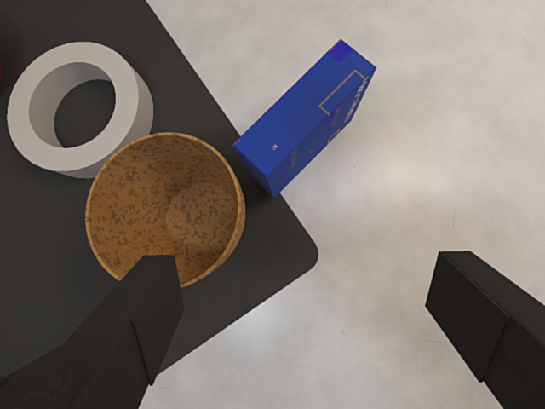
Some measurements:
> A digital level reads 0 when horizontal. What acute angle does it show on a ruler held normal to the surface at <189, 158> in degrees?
~11 deg
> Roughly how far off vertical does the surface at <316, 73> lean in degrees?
~90 deg
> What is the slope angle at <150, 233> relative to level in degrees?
~74 deg
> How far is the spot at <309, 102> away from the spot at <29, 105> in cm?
~23.6 cm
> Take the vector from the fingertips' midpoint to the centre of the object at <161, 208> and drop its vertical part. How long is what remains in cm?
~8.5 cm
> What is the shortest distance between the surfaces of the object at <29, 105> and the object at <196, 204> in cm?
~4.5 cm
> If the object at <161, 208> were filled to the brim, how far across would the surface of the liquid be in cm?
~8.8 cm
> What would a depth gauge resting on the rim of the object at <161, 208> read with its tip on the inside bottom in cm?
~6.9 cm
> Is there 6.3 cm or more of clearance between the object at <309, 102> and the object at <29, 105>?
yes
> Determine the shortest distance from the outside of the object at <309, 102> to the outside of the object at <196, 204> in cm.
~0.9 cm
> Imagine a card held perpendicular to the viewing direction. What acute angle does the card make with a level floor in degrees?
~9 deg
